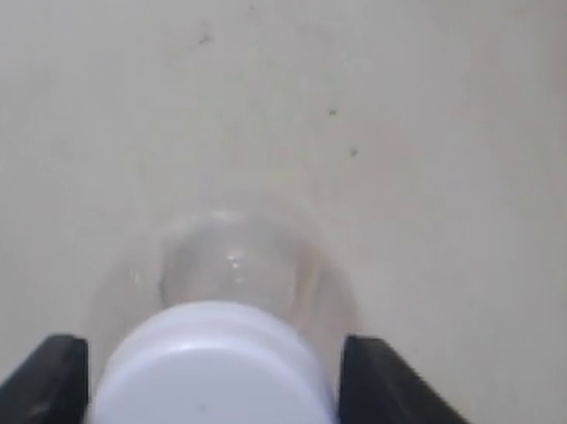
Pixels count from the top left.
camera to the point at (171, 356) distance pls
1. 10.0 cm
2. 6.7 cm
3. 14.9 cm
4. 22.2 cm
1

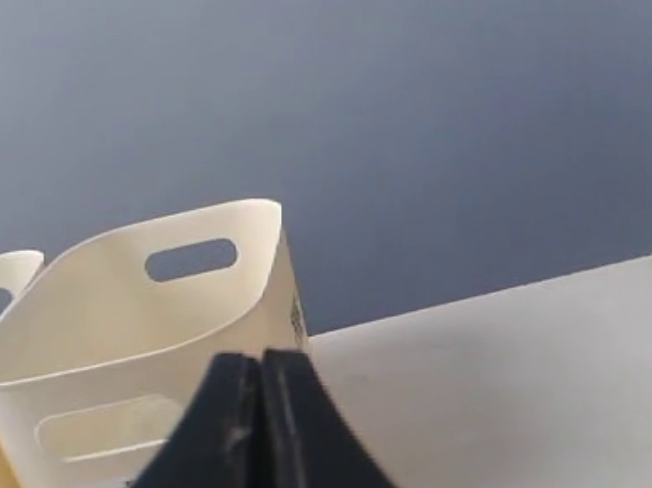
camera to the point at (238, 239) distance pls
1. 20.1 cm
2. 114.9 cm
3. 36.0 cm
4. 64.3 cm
4

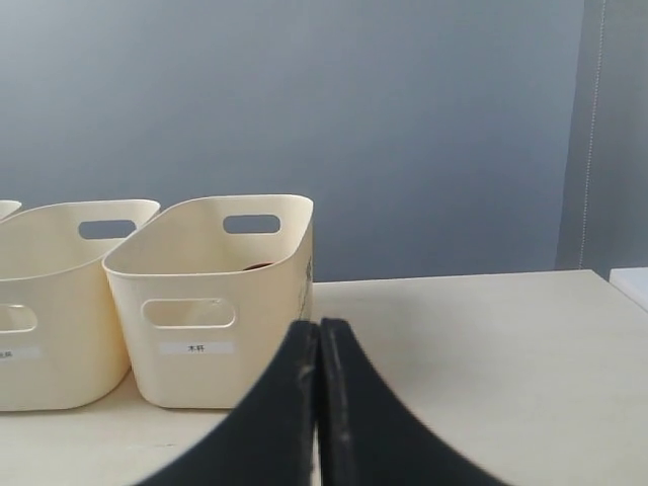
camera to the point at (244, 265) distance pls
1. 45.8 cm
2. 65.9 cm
2

